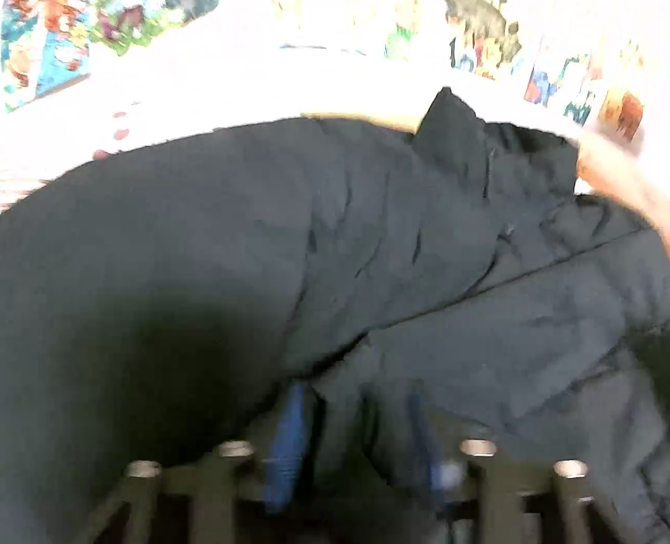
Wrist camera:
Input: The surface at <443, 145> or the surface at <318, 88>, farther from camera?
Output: the surface at <318, 88>
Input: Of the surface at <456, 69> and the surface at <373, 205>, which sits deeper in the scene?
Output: the surface at <456, 69>
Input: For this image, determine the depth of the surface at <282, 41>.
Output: 41.1 cm
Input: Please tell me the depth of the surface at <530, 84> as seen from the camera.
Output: 51.1 cm
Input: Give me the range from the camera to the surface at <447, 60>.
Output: 47.2 cm
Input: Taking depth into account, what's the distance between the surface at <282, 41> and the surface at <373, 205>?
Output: 40.6 cm
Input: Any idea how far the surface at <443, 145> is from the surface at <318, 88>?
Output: 30.3 cm
